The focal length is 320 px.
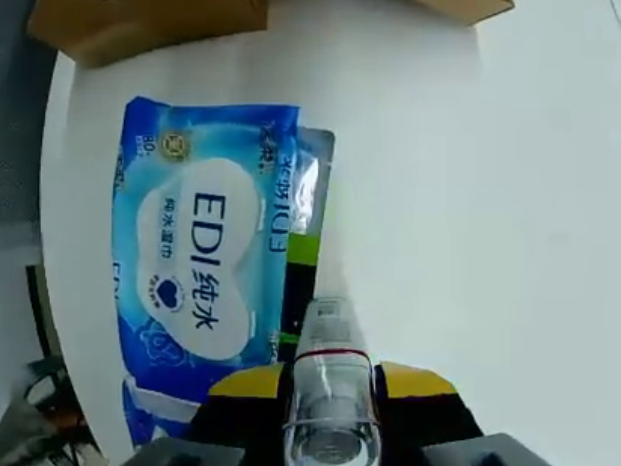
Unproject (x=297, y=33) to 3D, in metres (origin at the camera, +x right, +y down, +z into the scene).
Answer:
(-0.011, -0.133, 0.183)

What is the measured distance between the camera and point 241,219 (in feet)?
0.511

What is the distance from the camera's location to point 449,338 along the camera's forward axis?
7.47 inches

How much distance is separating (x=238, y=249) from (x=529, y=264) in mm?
188

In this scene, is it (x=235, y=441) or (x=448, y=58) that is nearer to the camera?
(x=235, y=441)

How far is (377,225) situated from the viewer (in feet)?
0.619

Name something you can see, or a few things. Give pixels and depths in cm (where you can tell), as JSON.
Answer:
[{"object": "wipes pack", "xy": [207, 263], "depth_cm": 16.0}, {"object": "table", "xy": [526, 172], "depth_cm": 17.5}, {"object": "clear plastic bottle", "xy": [330, 429]}]

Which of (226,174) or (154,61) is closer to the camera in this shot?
(226,174)

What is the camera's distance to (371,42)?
0.587 feet

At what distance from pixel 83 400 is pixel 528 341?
1.347 feet

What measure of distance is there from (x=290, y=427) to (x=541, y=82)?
25.5 centimetres

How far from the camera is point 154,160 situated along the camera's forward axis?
6.27 inches

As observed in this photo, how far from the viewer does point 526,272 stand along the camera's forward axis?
18.0cm

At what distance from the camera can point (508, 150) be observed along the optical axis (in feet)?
0.575

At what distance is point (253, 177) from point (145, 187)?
2.62 inches

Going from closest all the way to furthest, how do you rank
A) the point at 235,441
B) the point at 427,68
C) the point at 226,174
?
the point at 235,441
the point at 226,174
the point at 427,68

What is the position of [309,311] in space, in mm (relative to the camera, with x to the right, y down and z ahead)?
(-1, 43, 170)

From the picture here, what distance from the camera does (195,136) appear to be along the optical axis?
15.4cm
